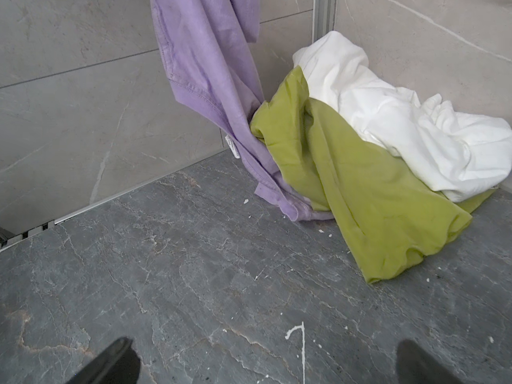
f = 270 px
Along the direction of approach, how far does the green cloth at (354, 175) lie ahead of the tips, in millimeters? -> approx. 244 millimeters
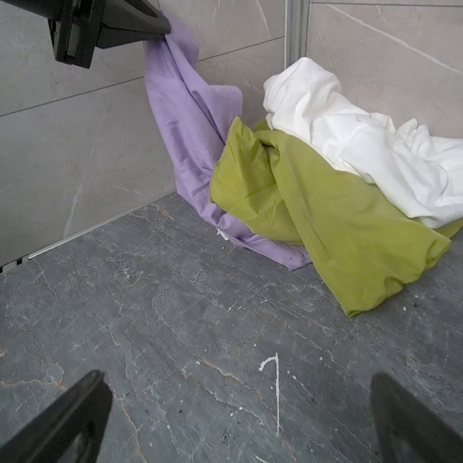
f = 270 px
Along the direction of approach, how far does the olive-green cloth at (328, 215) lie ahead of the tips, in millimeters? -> approx. 234 millimeters
